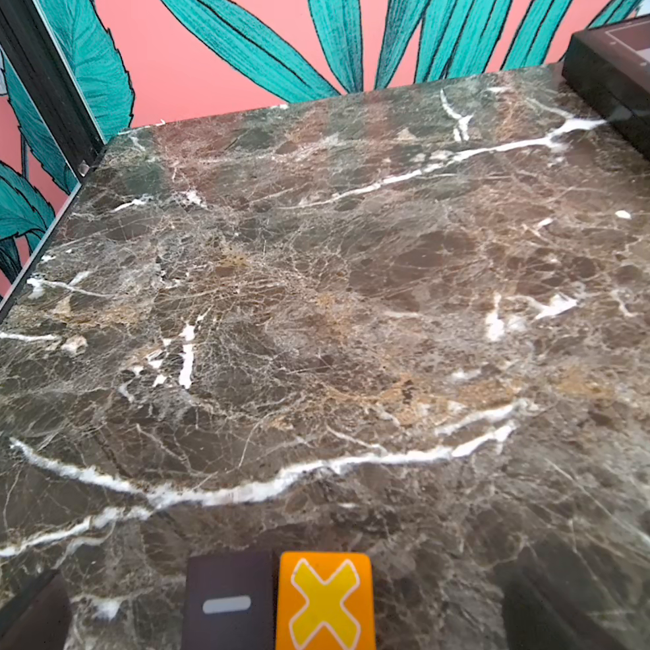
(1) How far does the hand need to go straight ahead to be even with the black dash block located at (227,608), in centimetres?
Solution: 2.7 centimetres
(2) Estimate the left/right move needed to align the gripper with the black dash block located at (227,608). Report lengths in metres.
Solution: Left: 0.018 metres
